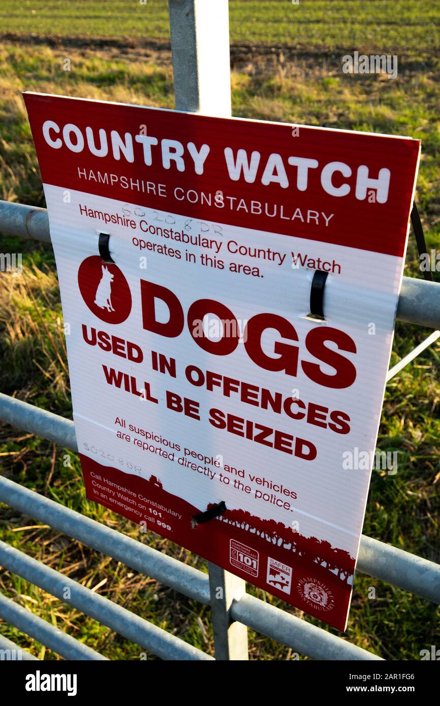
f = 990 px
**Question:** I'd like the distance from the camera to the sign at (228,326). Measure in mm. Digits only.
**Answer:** 830

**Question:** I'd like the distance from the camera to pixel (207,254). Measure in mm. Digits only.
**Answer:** 813

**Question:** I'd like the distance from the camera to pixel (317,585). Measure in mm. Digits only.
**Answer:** 863

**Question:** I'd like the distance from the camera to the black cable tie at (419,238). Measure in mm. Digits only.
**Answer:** 808

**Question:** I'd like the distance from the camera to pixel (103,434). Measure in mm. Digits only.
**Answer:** 999

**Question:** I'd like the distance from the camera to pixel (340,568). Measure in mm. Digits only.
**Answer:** 837

